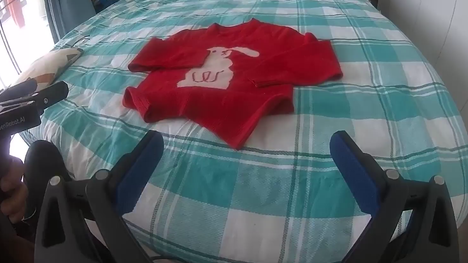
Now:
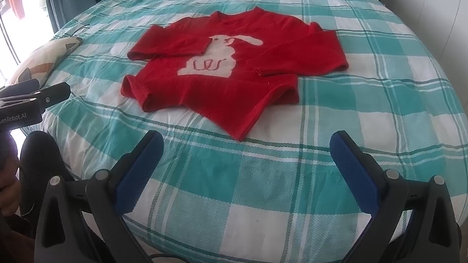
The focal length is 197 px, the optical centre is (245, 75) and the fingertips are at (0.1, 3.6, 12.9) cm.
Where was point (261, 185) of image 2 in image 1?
[257, 190]
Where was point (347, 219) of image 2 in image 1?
[342, 222]
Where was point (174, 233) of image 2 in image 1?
[175, 237]
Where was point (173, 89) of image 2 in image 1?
[173, 101]
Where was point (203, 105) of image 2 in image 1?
[202, 116]
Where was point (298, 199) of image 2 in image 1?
[294, 204]
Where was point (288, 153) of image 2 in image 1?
[284, 160]
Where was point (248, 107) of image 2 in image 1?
[245, 117]
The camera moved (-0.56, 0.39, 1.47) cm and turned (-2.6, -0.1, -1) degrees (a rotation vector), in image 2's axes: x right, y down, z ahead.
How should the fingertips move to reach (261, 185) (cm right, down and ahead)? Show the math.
Match in image 1: (257, 190)
Lens distortion: too large to triangulate
Depth ≈ 22.6 cm
Right of the camera ≈ 2.1 cm
Down from the camera ≈ 14.1 cm
From the fingertips = (right, down, depth) - fingertips = (2.1, 14.1, 22.6) - (0.1, 3.6, 12.9) = (2.0, 10.5, 9.7) cm
Would the fingertips close on that exact spot? no
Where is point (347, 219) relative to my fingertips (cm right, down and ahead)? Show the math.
Match in image 1: (342, 222)
Lens distortion: too large to triangulate
Depth ≈ 17.4 cm
Right of the camera ≈ 13.0 cm
Down from the camera ≈ 18.3 cm
From the fingertips = (right, down, depth) - fingertips = (13.0, 18.3, 17.4) - (0.1, 3.6, 12.9) = (12.9, 14.7, 4.5) cm
Would the fingertips close on that exact spot? no
